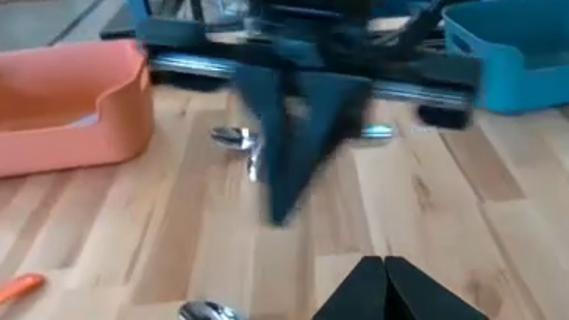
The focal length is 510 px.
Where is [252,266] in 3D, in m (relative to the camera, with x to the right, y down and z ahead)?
(-0.022, 0.077, 0.365)

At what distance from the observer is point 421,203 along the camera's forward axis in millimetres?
400

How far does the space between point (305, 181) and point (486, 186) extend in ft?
0.718

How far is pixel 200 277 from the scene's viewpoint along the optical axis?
0.362 meters

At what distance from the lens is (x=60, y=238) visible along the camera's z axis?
42.2 centimetres

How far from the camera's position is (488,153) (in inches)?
17.60

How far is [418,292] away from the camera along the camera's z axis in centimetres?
8.2

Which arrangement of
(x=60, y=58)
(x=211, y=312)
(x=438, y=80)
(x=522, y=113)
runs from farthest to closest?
(x=60, y=58)
(x=522, y=113)
(x=211, y=312)
(x=438, y=80)

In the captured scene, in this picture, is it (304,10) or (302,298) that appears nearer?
(304,10)

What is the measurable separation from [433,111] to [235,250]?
0.186 meters

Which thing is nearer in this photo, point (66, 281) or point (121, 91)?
point (66, 281)

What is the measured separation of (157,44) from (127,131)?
23.6 cm

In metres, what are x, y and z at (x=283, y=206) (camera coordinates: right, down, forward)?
(0.000, 0.023, 0.251)

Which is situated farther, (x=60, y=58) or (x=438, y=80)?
(x=60, y=58)

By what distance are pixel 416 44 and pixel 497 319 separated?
0.429 meters

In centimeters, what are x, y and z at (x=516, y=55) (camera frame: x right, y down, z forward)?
(21.6, -9.7, 45.5)

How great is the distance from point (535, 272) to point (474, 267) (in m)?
0.040

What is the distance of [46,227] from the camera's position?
437 mm

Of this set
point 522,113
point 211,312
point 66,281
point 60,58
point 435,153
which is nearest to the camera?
point 211,312

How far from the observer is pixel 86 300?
1.173 feet

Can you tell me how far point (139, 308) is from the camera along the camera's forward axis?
345 millimetres

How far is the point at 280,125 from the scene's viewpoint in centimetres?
25.5

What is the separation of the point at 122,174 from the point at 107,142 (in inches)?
1.25
